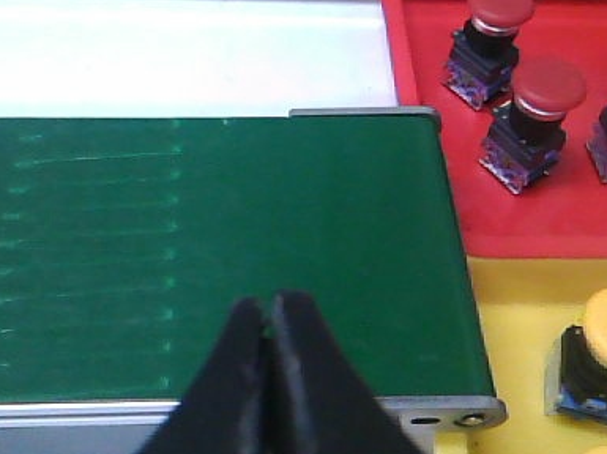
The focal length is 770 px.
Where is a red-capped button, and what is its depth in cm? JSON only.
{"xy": [500, 3], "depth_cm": 44.4}
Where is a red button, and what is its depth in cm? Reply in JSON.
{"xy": [549, 87], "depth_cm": 40.3}
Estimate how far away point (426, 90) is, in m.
0.503
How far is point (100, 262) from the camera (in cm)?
34.4
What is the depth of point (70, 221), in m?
0.356
